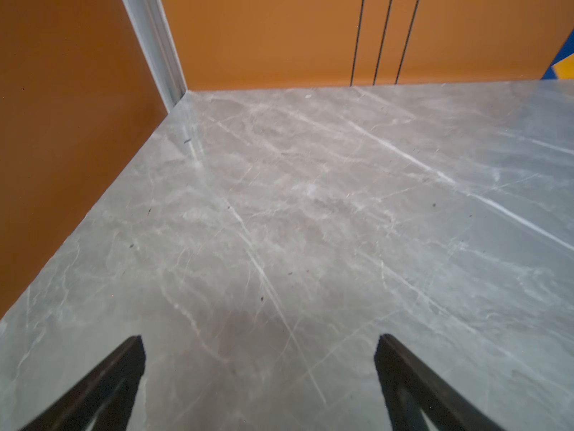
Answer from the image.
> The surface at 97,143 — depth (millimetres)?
290 millimetres
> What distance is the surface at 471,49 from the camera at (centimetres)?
39.5 centimetres
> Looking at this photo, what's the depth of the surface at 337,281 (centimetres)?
19.9 centimetres
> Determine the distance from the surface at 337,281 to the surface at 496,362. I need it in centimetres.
10.1 centimetres
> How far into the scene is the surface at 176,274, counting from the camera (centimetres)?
20.5 centimetres
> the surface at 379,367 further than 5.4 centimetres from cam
Yes
